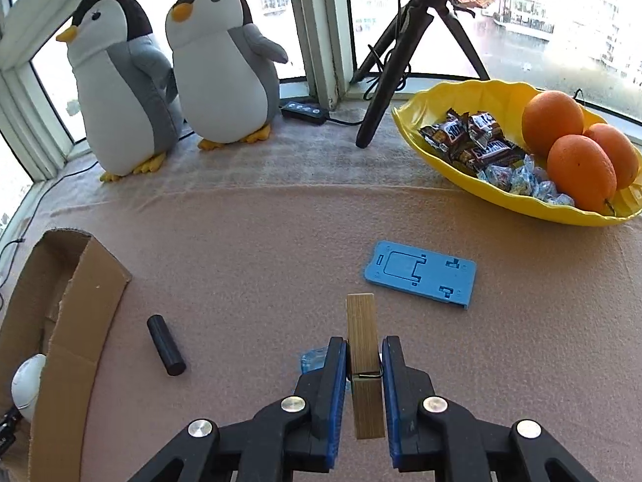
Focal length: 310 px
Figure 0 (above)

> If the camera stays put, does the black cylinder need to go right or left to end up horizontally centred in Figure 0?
Right.
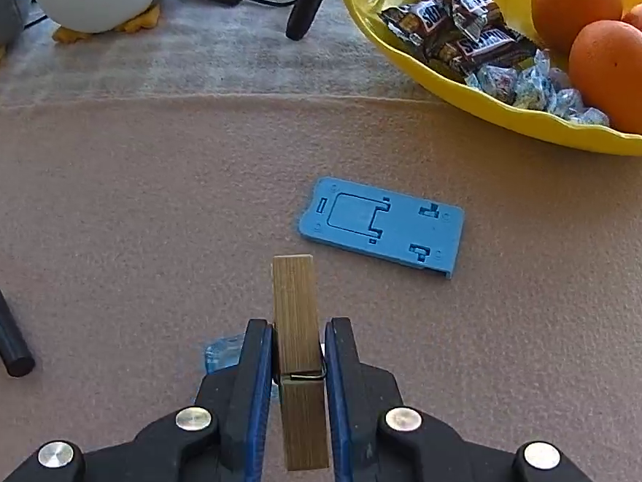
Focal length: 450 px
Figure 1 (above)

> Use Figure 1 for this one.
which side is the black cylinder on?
Left.
